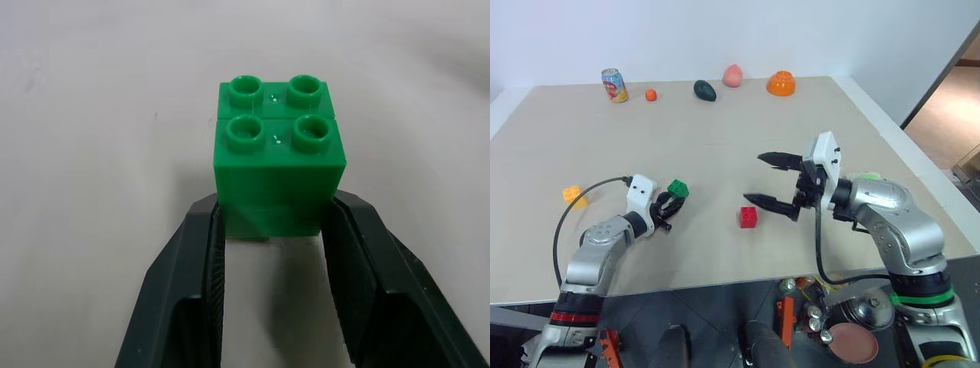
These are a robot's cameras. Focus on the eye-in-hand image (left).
What is the real-world size of the green cube near (276,161) at its longest?
[A] 10.0 centimetres [B] 5.0 centimetres [C] 3.6 centimetres [D] 7.1 centimetres
[B] 5.0 centimetres
If I'm looking through this camera, how far away is the green cube near (276,161)?
[A] 11.3 centimetres [B] 7.7 centimetres
[B] 7.7 centimetres
For a 2 centimetres opening, is the green cube near (276,161) narrow enough?
[A] No [B] Yes
[A] No
